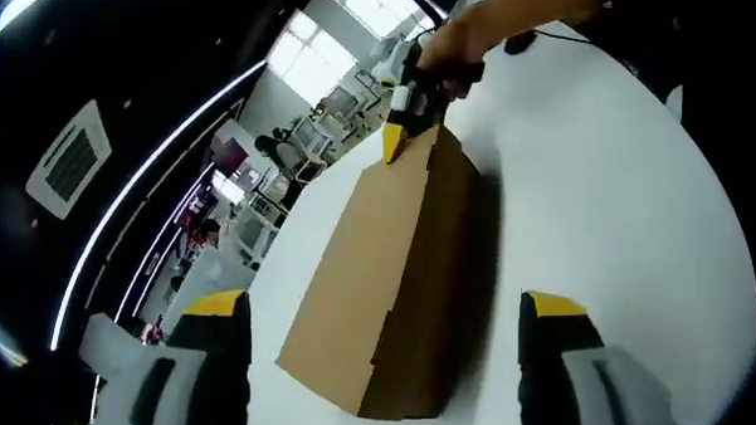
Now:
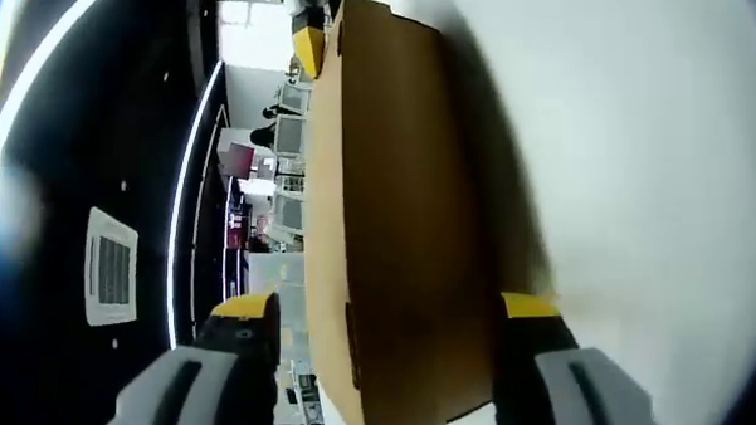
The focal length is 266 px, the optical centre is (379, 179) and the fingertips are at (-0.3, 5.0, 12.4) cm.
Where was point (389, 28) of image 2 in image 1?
[456, 162]
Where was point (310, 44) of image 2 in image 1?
[397, 139]
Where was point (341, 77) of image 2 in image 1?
[424, 190]
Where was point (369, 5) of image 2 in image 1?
[451, 140]
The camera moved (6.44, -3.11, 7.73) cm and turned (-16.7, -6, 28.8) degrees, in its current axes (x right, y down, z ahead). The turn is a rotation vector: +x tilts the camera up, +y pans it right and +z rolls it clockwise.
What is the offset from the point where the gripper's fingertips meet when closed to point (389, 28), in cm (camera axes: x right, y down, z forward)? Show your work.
Same point in image 1: (456, 162)
Lens distortion: large, but it has little effect on this depth
Without the rotation = (456, 162) rotated by (16.7, 6, -28.8) degrees = (453, 33)
Shift in x = 453 - 389 = 64 px
Pixels from centre = 453 - 379 = 74 px
Depth = (focal length * move right - pixels from centre * move ahead) / shift = (266 * 6.44 - 74 * 7.73) / 64 = (1713.04 - 572.02) / 64 = 1141.02 / 64 = 17.8 cm
Right of the camera ~ 0.8 cm
Down from the camera ~ -11.5 cm
From the fingertips = (right, down, depth) - fingertips = (0.8, -11.5, 17.8) - (-0.3, 5.0, 12.4) = (1.1, -16.5, 5.4) cm
Between the fingers? no
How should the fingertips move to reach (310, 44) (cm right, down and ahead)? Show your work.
Same point in image 1: (397, 139)
Lens distortion: too large to triangulate
Estimated depth ~ 21.9 cm
Right of the camera ~ -6.5 cm
Down from the camera ~ -12.6 cm
From the fingertips = (right, down, depth) - fingertips = (-6.5, -12.6, 21.9) - (-0.3, 5.0, 12.4) = (-6.2, -17.6, 9.5) cm
Between the fingers? no
